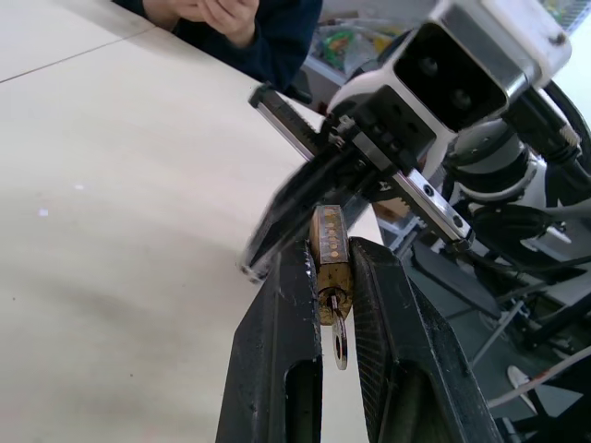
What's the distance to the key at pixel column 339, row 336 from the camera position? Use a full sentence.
The distance from the camera to the key at pixel column 339, row 336 comes out to 9.6 cm.
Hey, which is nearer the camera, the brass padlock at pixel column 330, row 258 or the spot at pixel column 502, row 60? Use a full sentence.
In the comparison between the brass padlock at pixel column 330, row 258 and the spot at pixel column 502, row 60, the closer to the camera is the brass padlock at pixel column 330, row 258.
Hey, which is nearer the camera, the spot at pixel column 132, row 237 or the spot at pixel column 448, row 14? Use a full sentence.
Between the spot at pixel column 448, row 14 and the spot at pixel column 132, row 237, the nearer to the camera turns out to be the spot at pixel column 448, row 14.
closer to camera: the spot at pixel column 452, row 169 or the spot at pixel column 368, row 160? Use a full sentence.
In this photo, of the spot at pixel column 452, row 169 and the spot at pixel column 368, row 160, the one closer to the camera is the spot at pixel column 368, row 160.
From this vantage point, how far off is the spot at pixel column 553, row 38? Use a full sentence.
Measured from the camera, the spot at pixel column 553, row 38 is 11.9 cm away.
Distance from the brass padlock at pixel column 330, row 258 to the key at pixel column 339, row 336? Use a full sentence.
Taking depth into account, the key at pixel column 339, row 336 and the brass padlock at pixel column 330, row 258 are 2.2 cm apart.
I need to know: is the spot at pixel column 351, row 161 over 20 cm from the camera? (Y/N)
N.
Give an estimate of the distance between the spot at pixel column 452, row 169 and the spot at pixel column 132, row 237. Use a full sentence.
Taking depth into account, the spot at pixel column 452, row 169 and the spot at pixel column 132, row 237 are 23.4 cm apart.
